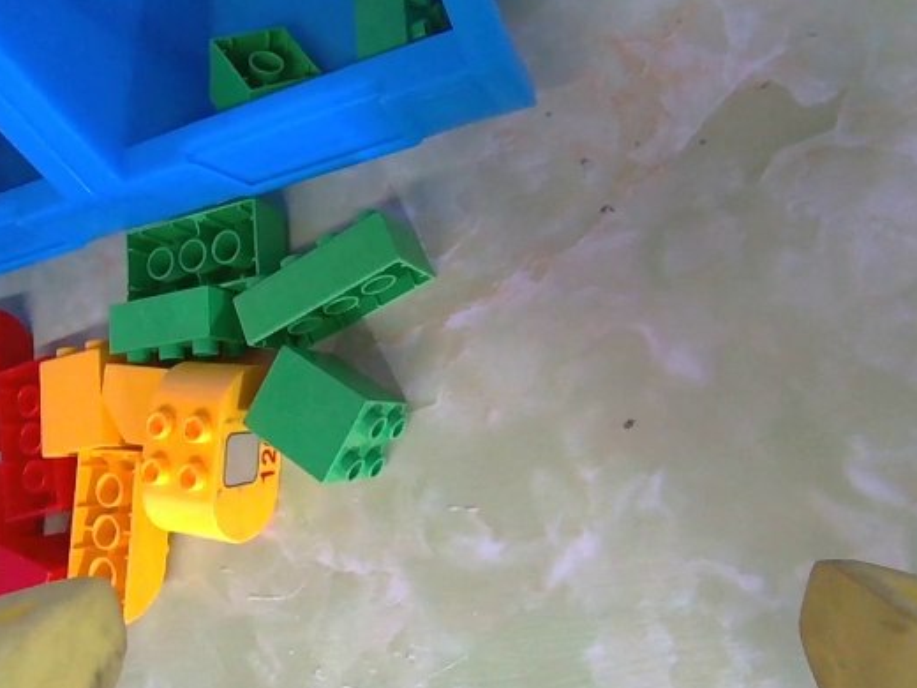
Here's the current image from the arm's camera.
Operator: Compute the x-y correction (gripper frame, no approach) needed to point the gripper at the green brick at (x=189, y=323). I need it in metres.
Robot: Left 0.096 metres and down 0.029 metres
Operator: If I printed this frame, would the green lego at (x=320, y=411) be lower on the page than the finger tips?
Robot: No
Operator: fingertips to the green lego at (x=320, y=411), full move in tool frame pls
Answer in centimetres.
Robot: Left 4.4 centimetres, down 4.5 centimetres and forward 12.5 centimetres
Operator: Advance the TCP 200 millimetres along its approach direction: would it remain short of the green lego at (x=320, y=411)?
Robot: No
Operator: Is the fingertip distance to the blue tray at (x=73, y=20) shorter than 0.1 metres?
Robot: No
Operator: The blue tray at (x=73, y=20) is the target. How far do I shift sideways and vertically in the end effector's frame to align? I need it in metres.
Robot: Left 0.124 metres and up 0.072 metres
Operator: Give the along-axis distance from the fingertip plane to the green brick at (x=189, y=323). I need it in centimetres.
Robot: 15.9 centimetres
